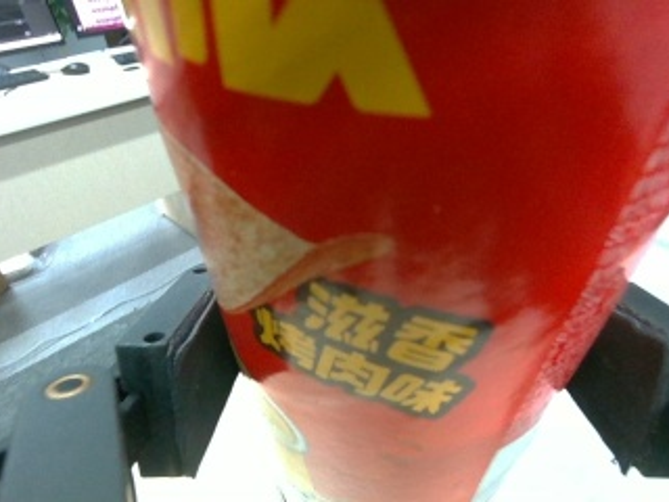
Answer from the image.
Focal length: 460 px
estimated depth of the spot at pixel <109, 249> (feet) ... 6.6
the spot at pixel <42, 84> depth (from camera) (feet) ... 4.9
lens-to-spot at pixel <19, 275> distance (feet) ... 6.3
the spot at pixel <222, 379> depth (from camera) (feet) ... 0.3
